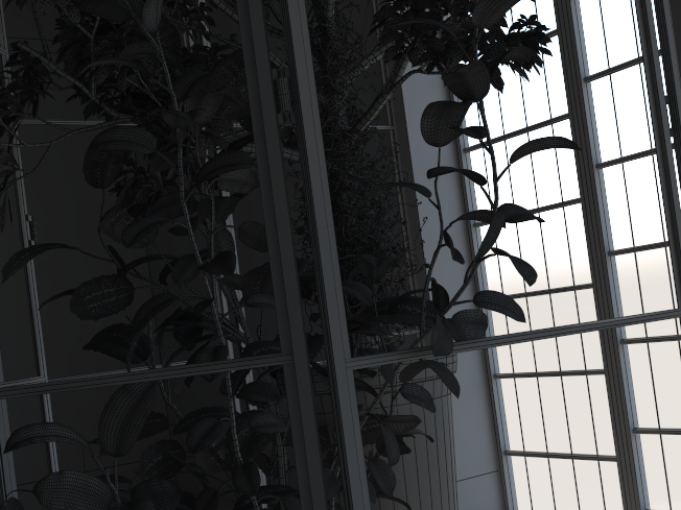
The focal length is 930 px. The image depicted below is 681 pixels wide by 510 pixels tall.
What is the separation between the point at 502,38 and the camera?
255cm

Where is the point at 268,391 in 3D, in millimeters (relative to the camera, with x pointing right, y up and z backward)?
(-153, -293, -1963)

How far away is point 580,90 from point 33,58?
2.80 metres

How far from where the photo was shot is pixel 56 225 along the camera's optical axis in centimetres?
745

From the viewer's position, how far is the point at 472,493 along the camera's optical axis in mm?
4974

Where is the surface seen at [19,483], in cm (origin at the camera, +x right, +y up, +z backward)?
(-249, -177, -697)

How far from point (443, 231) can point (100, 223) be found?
957 millimetres

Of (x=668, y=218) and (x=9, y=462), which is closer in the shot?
(x=668, y=218)

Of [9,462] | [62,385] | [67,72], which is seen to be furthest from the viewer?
[9,462]

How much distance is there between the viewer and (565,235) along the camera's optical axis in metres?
4.70

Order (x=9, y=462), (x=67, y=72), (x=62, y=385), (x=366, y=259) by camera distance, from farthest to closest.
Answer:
(x=9, y=462), (x=67, y=72), (x=366, y=259), (x=62, y=385)

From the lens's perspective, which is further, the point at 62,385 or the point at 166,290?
the point at 166,290

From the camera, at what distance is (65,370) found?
7.31 meters

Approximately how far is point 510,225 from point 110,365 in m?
3.93

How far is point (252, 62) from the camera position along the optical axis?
5.83 ft

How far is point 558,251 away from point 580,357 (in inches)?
21.2

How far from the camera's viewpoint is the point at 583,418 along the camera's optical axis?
4.67 metres

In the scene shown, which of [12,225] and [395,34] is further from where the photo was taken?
[12,225]

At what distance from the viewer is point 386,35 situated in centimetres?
235

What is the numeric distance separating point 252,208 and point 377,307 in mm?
3975

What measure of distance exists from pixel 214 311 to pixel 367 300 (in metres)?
0.62

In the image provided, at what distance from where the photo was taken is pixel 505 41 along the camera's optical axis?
93.6 inches

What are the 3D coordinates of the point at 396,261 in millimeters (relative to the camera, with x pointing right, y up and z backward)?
(173, -21, -2895)
